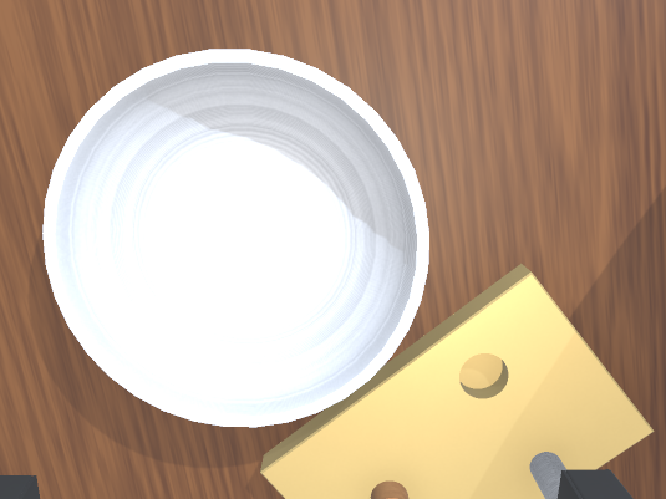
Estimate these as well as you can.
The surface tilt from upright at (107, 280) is 47 degrees.
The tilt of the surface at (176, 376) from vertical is 38 degrees.
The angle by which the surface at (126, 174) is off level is 39 degrees.
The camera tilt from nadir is 12 degrees.
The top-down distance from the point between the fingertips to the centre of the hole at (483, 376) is 5cm.
